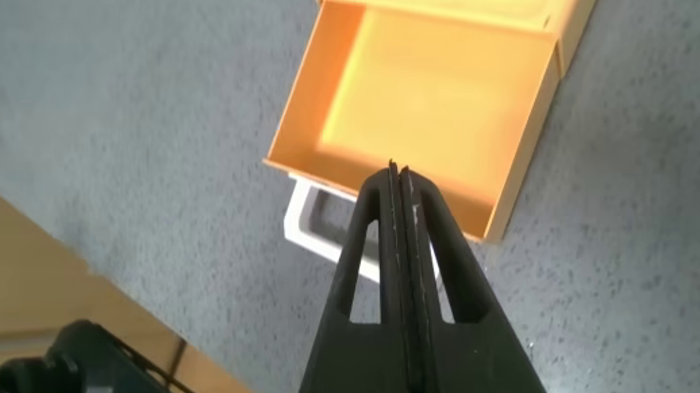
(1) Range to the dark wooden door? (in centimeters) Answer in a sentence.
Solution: I'd need a view that shows the dark wooden door, and this one doesn't.
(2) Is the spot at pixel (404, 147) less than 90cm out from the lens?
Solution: yes
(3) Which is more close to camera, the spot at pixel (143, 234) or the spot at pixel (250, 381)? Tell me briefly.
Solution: Closer: the spot at pixel (250, 381)
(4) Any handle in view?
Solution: yes
